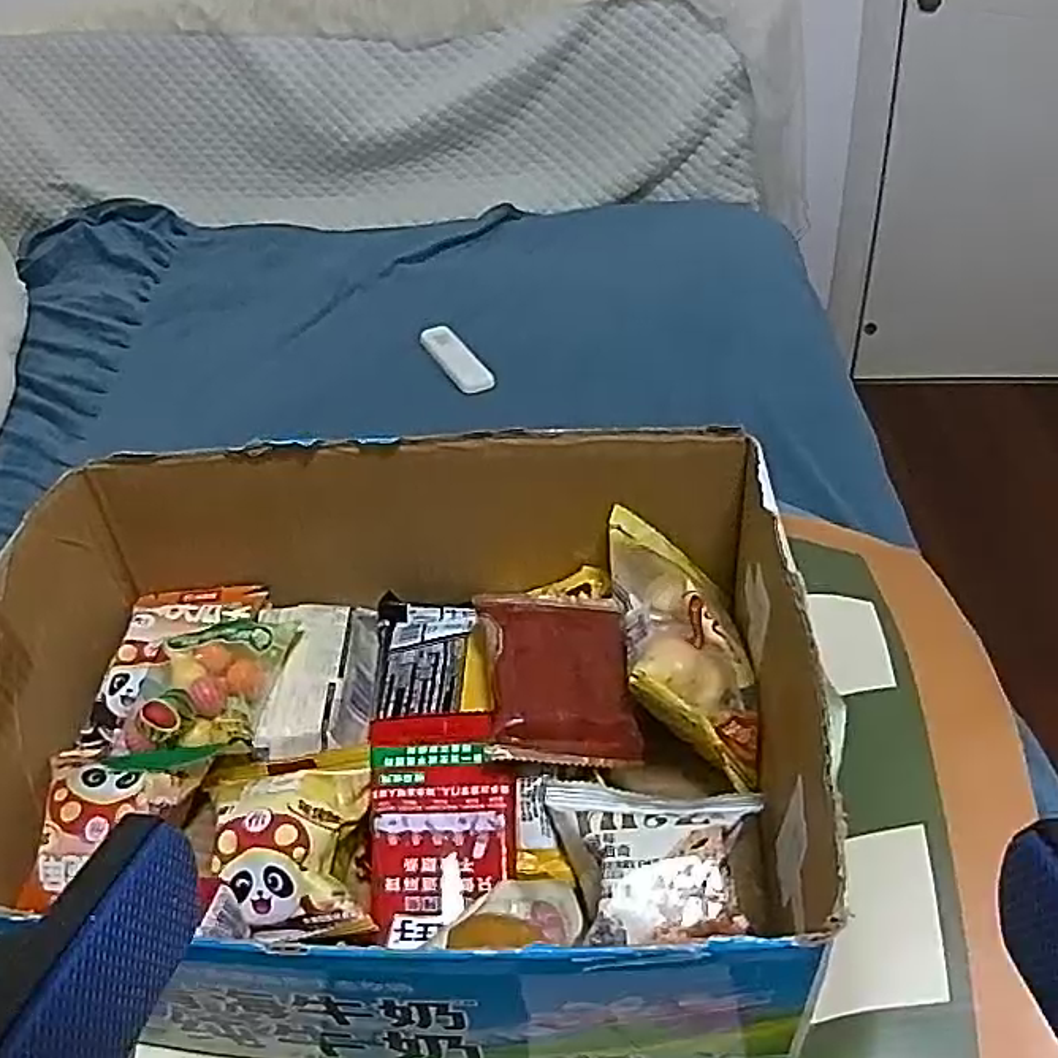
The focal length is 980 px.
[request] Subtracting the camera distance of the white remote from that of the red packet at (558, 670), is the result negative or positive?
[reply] negative
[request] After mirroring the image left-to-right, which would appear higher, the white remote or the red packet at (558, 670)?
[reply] the white remote
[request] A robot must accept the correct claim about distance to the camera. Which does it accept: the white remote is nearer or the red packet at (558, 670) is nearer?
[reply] the red packet is nearer
